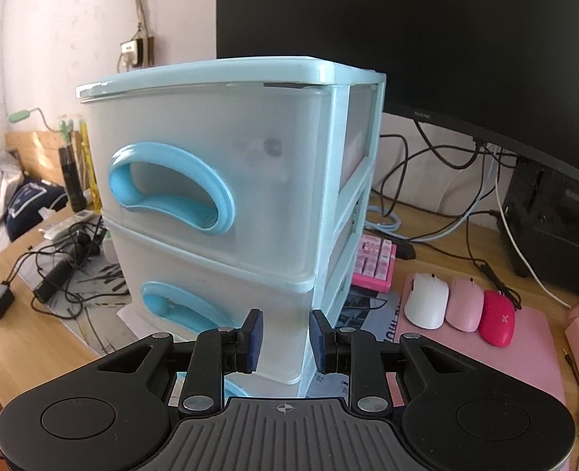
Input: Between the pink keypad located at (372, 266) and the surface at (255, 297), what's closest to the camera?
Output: surface at (255, 297)
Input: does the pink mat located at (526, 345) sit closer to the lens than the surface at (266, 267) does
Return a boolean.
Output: false
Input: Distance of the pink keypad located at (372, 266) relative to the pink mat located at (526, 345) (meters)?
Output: 0.281
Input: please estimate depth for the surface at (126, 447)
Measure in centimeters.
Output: 3.8
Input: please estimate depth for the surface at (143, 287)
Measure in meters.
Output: 0.194
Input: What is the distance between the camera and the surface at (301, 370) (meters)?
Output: 0.164
